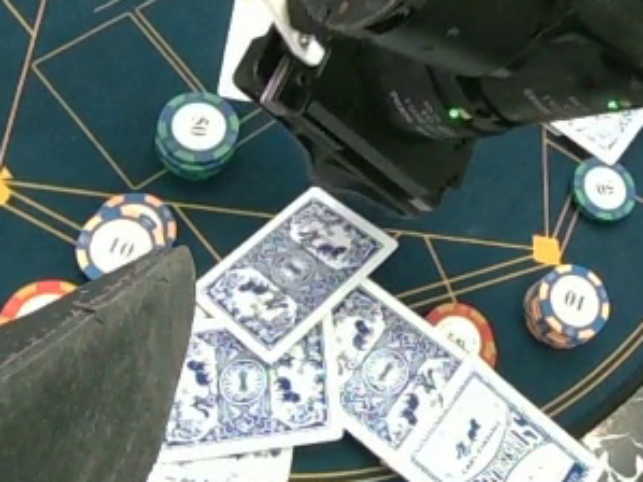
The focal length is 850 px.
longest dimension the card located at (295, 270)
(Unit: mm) Around 84 mm
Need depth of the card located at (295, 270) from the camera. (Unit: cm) Around 42.2 cm
